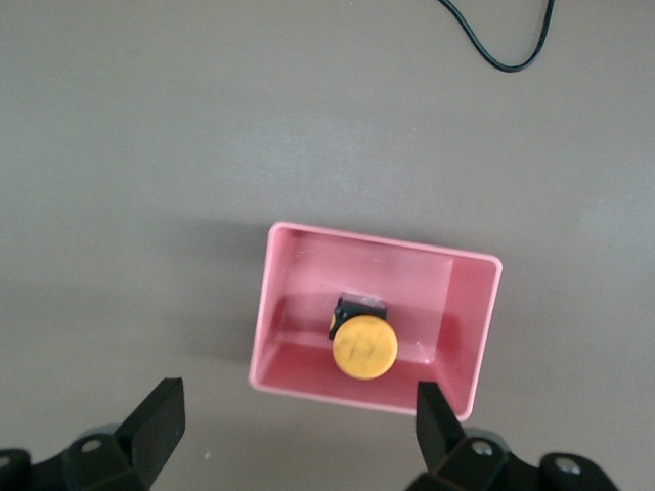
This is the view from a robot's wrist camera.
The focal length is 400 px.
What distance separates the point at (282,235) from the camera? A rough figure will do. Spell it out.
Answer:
Twenty-six centimetres
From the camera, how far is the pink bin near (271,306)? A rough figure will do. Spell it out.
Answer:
Twenty-six centimetres
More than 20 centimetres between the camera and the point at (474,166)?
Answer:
Yes
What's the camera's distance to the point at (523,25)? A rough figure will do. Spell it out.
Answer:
Twenty-nine centimetres
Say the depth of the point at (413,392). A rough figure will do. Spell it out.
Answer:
Twenty-eight centimetres
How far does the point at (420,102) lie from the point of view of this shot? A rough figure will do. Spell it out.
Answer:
Thirty centimetres
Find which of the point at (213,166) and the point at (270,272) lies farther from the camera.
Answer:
The point at (213,166)
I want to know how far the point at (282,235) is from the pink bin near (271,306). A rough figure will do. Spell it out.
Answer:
Five centimetres
